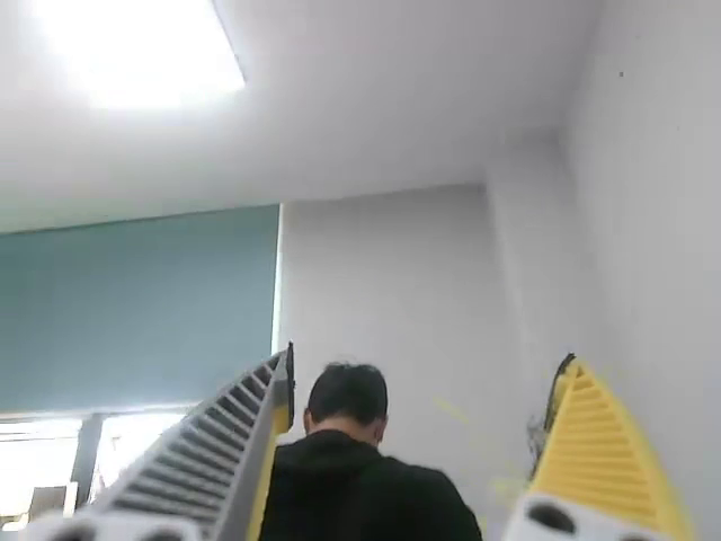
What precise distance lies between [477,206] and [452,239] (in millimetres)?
216

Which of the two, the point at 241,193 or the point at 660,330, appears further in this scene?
the point at 241,193

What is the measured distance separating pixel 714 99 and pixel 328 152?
1516mm

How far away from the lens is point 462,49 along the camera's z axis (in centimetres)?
187.8

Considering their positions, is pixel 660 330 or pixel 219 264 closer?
pixel 660 330

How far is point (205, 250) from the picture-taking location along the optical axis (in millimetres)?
2865

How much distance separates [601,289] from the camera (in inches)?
77.96

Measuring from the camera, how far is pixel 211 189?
269.6cm

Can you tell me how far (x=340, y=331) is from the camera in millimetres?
2316

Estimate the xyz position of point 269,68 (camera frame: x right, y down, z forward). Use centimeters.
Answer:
(-29.5, -74.6, 196.2)

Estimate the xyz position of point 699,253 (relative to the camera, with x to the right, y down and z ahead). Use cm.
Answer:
(95.1, -2.9, 138.8)

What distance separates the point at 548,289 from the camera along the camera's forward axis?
2.026 m

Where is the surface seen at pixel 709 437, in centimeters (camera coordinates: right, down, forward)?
(96.9, 46.6, 136.7)

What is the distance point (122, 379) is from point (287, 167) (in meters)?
1.357

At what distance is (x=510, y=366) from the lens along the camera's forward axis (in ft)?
6.732

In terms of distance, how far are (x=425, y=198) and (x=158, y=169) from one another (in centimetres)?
133.7

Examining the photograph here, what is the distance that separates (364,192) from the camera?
8.804 feet

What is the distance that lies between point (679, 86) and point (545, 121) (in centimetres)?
80.6

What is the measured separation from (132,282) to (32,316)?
0.624 m

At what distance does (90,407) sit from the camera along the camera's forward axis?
2.575 meters
